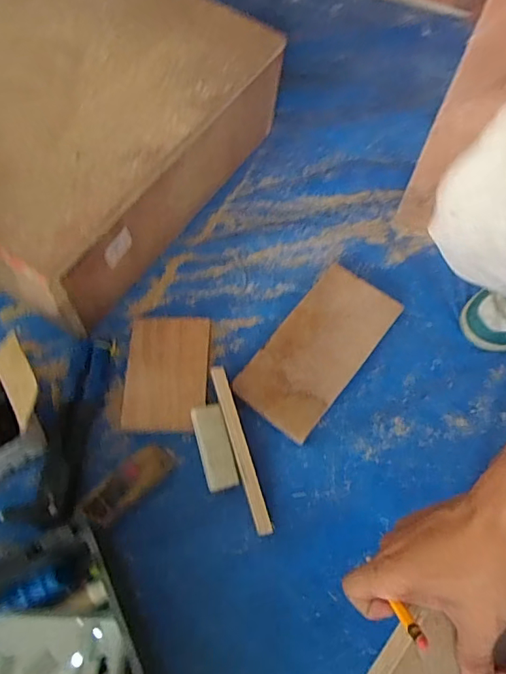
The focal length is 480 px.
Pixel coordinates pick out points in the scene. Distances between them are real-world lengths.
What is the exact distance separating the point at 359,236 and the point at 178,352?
1.180 feet

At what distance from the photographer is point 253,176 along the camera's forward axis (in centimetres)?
85.0

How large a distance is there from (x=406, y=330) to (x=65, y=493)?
516 mm

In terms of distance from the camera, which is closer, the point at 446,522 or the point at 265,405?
the point at 446,522

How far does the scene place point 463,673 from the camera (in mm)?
305

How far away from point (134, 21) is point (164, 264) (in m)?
0.37

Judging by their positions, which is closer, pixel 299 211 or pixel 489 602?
pixel 489 602

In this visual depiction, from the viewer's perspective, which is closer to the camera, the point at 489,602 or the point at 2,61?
the point at 489,602

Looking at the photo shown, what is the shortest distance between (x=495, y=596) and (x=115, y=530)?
0.43 meters

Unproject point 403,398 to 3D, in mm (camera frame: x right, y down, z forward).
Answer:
(211, 86, 666)

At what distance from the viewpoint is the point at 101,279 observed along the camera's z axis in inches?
25.84

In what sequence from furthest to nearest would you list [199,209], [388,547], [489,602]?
[199,209] > [388,547] > [489,602]

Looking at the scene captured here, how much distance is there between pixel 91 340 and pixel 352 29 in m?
0.91

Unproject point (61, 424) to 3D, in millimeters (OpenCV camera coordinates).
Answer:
(-255, 116, 634)

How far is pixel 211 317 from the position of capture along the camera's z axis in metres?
0.72

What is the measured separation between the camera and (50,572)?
48.1 cm

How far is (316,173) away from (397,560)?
0.71 metres

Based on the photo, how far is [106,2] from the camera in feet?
2.43

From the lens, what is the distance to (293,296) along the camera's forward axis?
73.9cm

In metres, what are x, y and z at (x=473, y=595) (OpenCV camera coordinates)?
(0.131, 0.154, 0.282)

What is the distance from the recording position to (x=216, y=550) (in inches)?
22.93

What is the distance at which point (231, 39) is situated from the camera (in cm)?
72.9

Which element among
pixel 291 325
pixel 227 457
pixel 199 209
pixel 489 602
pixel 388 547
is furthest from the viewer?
pixel 199 209
